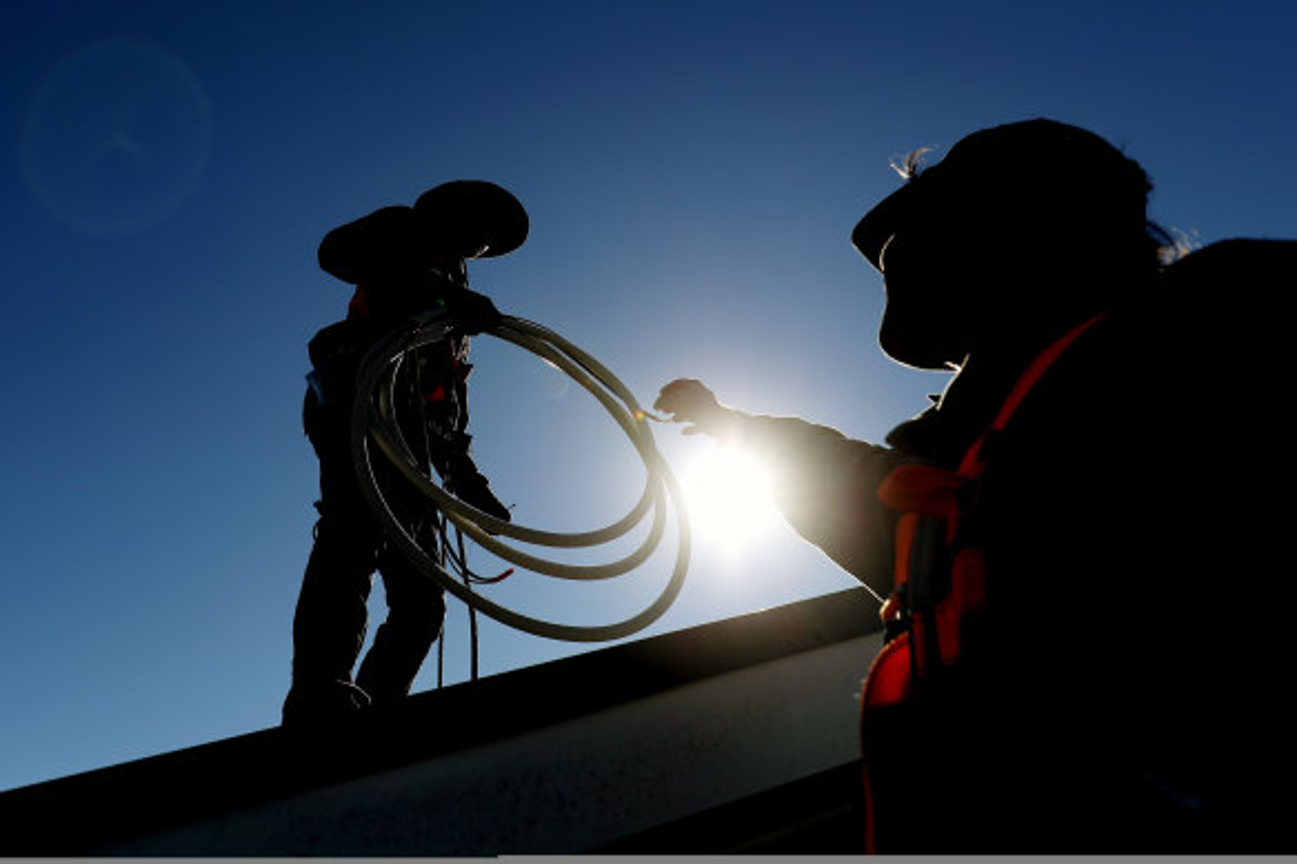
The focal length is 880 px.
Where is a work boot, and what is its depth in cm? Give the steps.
Location: (323, 705)
Edge pixels: (285, 711), (367, 698)
Apparent span = sqrt((367 - 285)**2 + (711 - 698)**2) = 83 px
Physical span ~ 26.0 cm
Distance = focal length * physical span / apparent span = 880 * 26.0 / 83 = 275.7 cm
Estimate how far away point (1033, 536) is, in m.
1.270
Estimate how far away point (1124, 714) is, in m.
1.152
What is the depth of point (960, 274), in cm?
173.7
